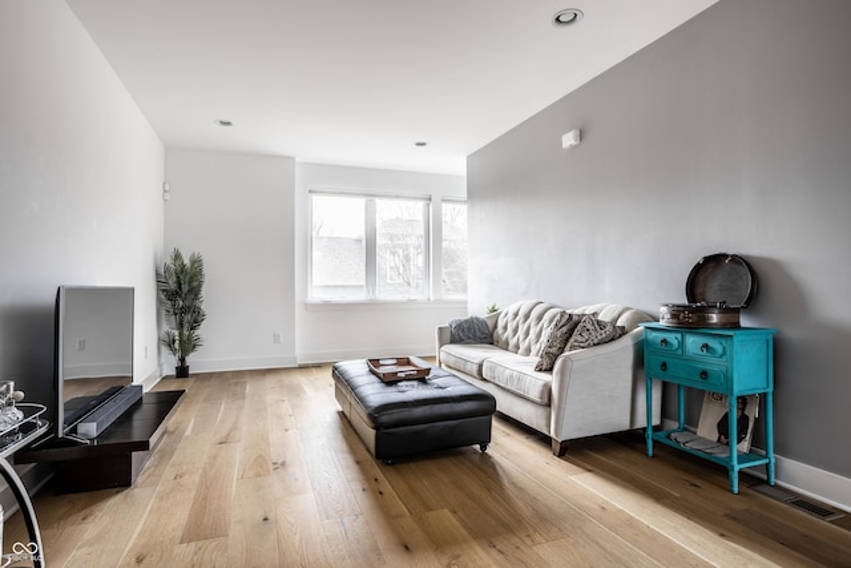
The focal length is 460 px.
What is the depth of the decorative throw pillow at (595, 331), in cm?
297.1
